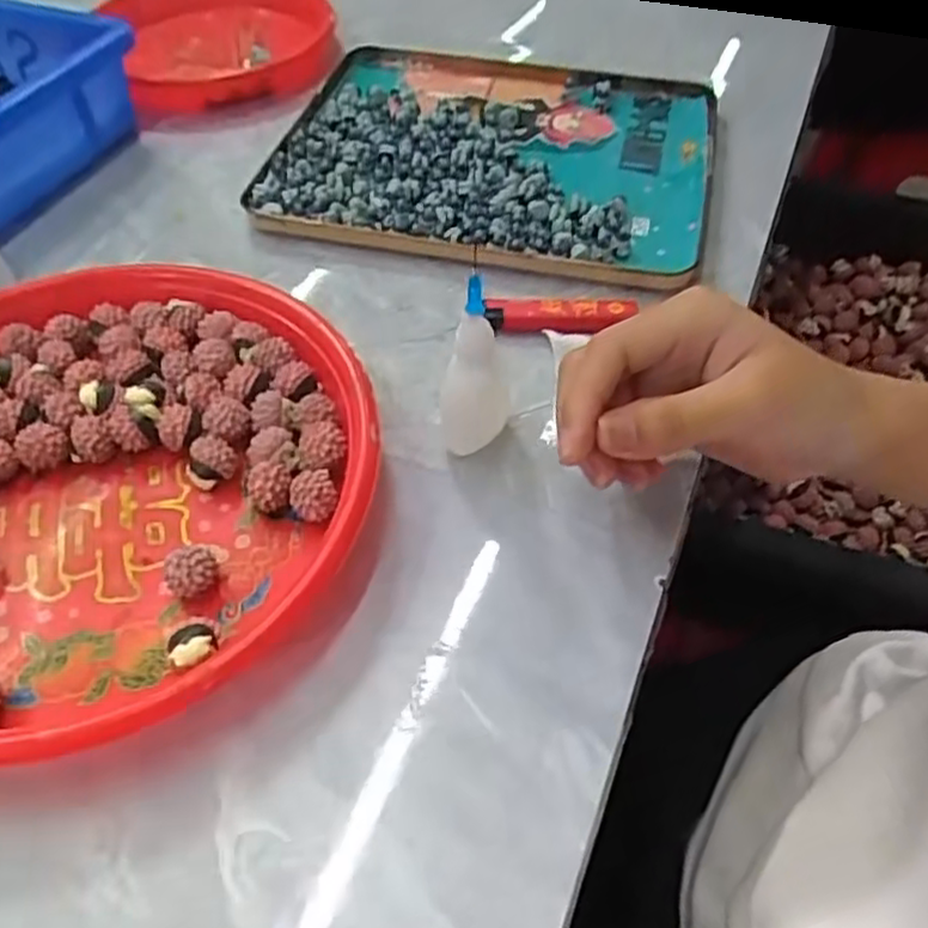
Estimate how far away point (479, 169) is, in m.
0.481
